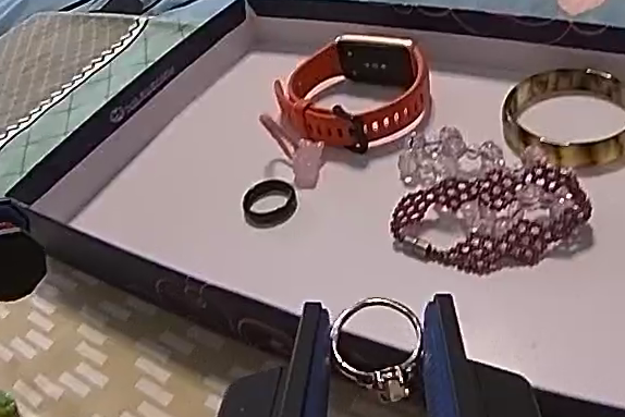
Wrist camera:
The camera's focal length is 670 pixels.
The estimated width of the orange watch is 7.0 cm.
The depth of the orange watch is 32.0 cm.
